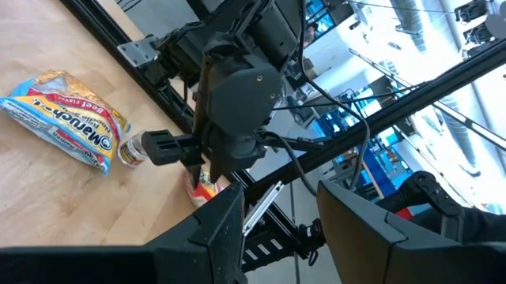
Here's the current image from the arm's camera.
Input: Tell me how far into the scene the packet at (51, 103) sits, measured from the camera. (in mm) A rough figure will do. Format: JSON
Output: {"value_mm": 303}
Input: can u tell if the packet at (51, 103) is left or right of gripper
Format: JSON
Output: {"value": "left"}
